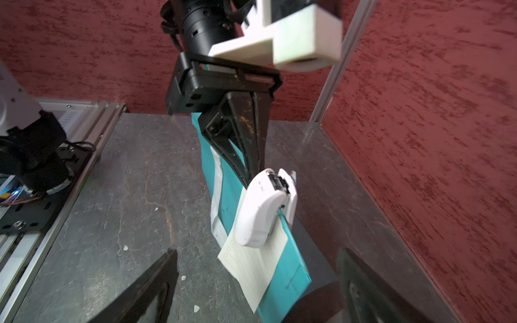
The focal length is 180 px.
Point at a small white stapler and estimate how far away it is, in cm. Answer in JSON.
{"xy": [271, 195], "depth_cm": 11.0}
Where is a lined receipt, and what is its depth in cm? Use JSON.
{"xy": [250, 264], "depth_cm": 16.9}
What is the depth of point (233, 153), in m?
0.17
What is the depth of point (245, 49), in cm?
12.5
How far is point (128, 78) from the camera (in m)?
0.56
